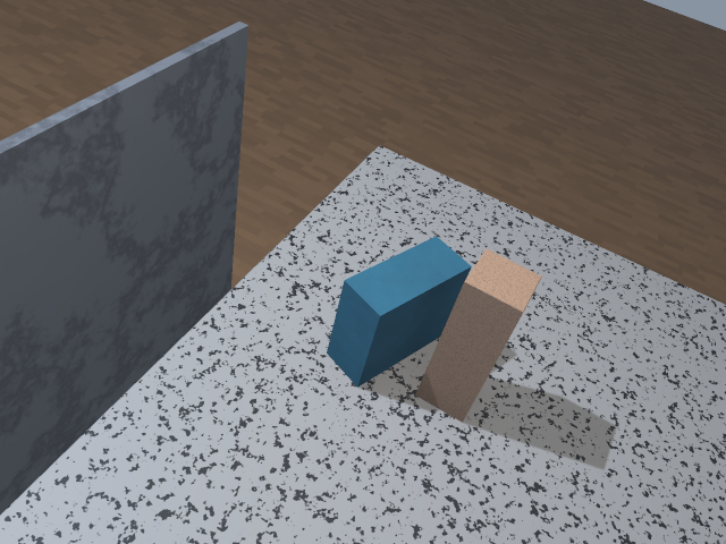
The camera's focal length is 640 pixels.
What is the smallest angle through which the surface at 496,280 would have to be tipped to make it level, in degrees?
0 degrees
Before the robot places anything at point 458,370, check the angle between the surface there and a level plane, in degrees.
90 degrees
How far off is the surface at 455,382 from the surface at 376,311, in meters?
0.133 m
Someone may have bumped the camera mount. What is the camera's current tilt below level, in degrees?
44 degrees
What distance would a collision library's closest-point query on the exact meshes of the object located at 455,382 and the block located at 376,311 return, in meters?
0.026 m
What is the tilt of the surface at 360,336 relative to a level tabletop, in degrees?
90 degrees
